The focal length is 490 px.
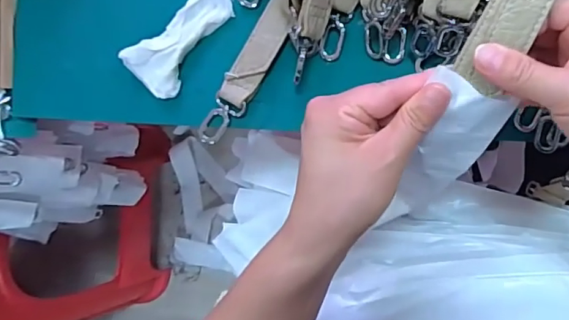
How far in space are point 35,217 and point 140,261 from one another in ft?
1.65

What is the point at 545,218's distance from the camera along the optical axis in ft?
1.32

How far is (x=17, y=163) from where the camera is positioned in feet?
1.80

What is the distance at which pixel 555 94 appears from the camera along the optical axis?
210 millimetres

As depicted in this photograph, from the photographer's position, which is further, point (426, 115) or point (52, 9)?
point (52, 9)

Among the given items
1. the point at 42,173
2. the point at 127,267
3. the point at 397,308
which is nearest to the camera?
the point at 397,308

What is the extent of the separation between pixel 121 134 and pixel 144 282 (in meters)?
0.43

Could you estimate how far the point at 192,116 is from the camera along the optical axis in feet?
1.30

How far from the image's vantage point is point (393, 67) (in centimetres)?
34.9

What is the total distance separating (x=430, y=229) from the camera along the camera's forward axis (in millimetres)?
442

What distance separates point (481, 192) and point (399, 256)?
97mm

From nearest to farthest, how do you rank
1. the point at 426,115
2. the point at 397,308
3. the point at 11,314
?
the point at 426,115 → the point at 397,308 → the point at 11,314

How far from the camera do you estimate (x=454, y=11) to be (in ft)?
0.89

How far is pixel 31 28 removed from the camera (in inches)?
17.27

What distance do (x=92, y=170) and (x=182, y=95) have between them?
396 mm

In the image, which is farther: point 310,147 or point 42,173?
point 42,173

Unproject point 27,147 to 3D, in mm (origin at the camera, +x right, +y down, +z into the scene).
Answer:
(-252, -16, 576)

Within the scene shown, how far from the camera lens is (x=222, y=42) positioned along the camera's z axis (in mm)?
390

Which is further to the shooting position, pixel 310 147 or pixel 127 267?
pixel 127 267

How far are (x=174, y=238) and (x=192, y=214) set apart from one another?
0.212 feet

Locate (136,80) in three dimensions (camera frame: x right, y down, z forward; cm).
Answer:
(-10.7, -6.2, 40.5)

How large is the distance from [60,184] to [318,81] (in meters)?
0.38

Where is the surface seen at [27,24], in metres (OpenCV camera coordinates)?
(-0.197, -0.111, 0.440)
